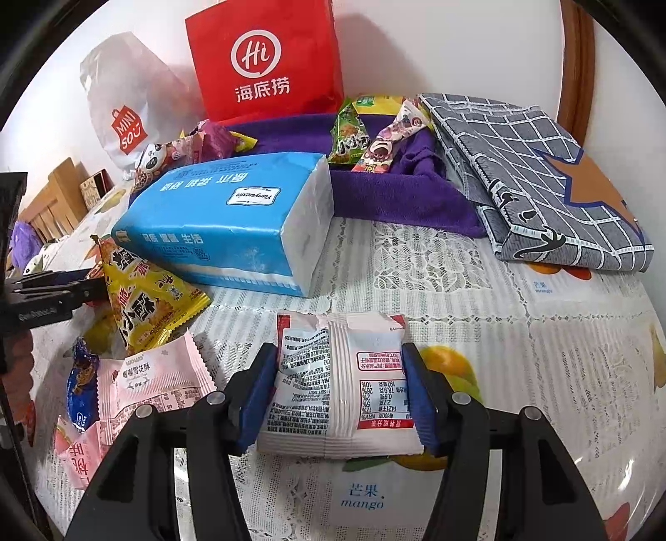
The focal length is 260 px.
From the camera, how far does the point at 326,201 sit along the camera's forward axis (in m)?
0.169

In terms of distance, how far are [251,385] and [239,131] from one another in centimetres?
40.7

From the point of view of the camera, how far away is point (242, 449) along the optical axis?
0.062m

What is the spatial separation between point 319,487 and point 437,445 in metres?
0.057

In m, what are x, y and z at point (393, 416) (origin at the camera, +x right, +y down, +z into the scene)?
(0.022, 0.054, 0.092)

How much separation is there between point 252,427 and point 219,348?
73mm

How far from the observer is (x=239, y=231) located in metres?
0.112

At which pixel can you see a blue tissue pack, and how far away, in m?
[232,217], 0.115 m

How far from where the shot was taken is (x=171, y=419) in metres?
0.064

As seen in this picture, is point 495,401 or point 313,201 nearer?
point 495,401

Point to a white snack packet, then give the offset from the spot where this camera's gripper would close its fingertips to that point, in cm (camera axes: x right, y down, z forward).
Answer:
[341,387], offset (0.0, 0.6, -3.2)

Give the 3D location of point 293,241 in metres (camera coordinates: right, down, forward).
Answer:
(-0.022, -0.020, 0.123)

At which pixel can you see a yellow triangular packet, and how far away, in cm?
(141,299), 12.2 cm

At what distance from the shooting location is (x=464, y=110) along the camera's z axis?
28.8cm

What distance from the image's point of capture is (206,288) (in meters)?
0.161

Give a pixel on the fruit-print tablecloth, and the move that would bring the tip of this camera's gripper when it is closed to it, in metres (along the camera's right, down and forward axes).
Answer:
(541, 374), offset (0.113, 0.015, -0.026)

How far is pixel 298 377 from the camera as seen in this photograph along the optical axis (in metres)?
0.102

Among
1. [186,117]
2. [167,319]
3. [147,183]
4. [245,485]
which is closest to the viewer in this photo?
[245,485]

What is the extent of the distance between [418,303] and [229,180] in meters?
0.134

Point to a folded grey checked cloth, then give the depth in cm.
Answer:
(541,179), 19.9 cm

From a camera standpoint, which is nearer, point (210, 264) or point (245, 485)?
point (245, 485)

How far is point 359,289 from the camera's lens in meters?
0.152
